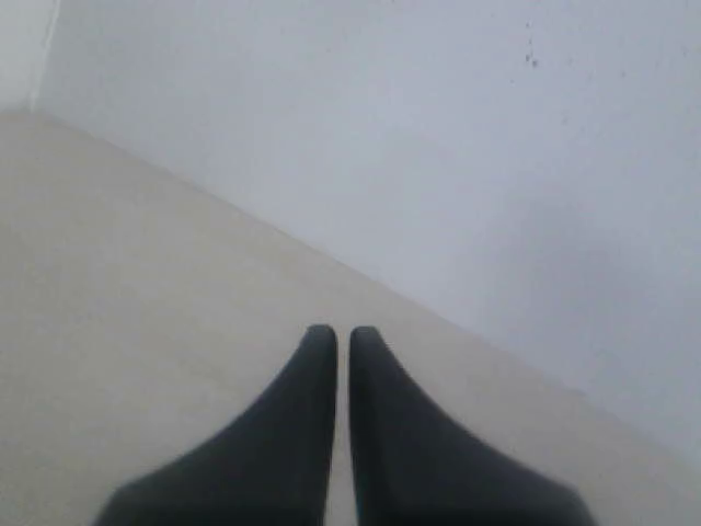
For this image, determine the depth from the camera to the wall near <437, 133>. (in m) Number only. 0.634
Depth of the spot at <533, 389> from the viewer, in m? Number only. 0.666
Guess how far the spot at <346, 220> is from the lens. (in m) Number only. 0.693
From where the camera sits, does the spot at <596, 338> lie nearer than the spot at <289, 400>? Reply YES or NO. NO
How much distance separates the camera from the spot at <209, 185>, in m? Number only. 0.698
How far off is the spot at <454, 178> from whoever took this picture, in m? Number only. 0.651
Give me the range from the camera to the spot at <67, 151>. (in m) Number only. 0.630
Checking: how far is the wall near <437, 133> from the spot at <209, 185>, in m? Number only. 0.297
